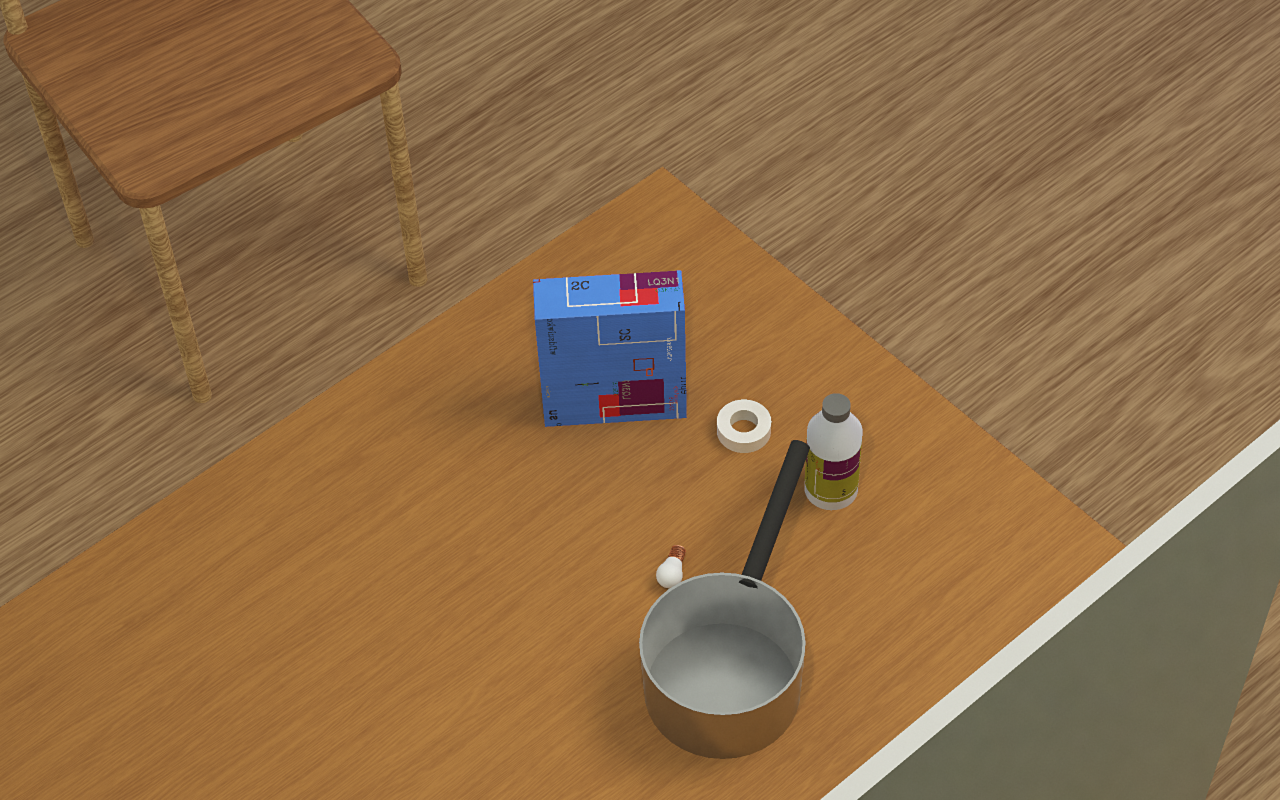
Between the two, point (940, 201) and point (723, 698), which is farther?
point (940, 201)

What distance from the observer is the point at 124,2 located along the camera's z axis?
3.453 m

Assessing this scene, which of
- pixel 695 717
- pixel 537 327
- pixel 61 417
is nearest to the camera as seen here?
pixel 695 717

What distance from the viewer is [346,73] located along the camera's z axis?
3355mm

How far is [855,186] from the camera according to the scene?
3820mm

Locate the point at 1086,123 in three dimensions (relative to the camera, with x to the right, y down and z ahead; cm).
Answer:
(72.0, -44.6, 389.0)

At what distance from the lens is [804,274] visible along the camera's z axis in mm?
3713

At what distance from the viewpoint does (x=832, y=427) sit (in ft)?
8.475

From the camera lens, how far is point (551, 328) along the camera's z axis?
103.14 inches

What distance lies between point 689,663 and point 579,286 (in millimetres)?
426

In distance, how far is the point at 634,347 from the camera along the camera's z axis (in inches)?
104.50

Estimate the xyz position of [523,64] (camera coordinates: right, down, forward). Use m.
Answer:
(-0.193, -0.557, 4.005)

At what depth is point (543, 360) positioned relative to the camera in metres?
2.663

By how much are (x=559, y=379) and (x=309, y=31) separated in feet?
3.114

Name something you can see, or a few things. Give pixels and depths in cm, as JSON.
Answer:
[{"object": "box", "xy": [611, 347], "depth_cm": 265.2}, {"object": "pot", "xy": [728, 648], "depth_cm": 257.1}]

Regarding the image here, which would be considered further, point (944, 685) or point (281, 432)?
point (281, 432)

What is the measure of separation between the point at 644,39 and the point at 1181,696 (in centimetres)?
187.8

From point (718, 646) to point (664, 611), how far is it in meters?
0.085
